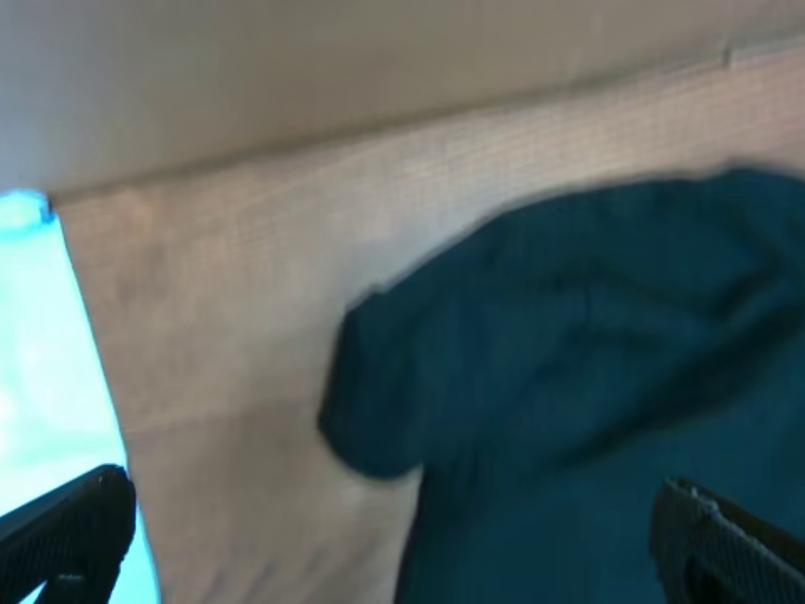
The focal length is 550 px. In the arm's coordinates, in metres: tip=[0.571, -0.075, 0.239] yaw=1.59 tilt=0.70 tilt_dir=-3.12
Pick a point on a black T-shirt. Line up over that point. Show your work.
Black T-shirt: at (668, 328)
Going straight down, the gripper lands at: (393, 455)
Gap right in the picture ≈ 0.172 m
Gap up in the picture ≈ 0.077 m
Picture right, in the arm's axes = (cos(yaw), sin(yaw)) = (cos(1.59), sin(1.59)) = (-0.019, 1.000)
Picture up, in the arm's axes = (-sin(yaw), cos(yaw)) = (-1.000, -0.019)
Move = gap right × picture right + gap up × picture up = 0.172 × (-0.019, 1.000) + 0.077 × (-1.000, -0.019) = (-0.080, 0.171) m
Goal = tip + move = (0.571, -0.075) + (-0.080, 0.171) = (0.491, 0.096) m
Distance to move = √((-0.080)² + 0.171²) = 0.189 m
Lined up to begin with (within 0.02 m)? 0.189 ≥ 0.02, so no
